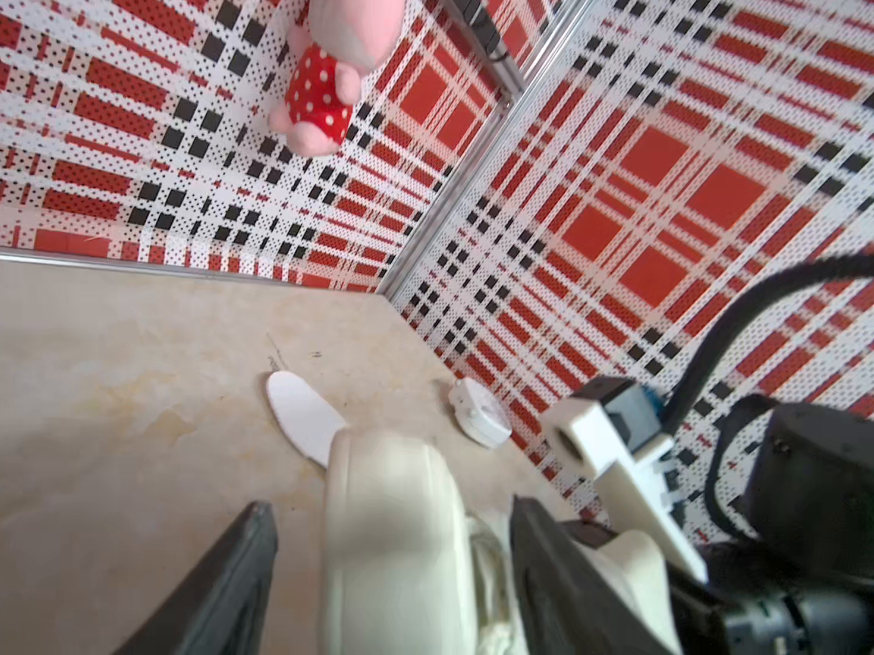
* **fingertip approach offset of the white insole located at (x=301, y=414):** 26.0 centimeters
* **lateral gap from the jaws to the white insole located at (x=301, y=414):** left by 9.2 centimeters
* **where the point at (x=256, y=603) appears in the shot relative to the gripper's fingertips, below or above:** below
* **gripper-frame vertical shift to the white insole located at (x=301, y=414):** down by 20.8 centimeters
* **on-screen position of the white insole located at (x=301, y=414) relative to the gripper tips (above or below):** above
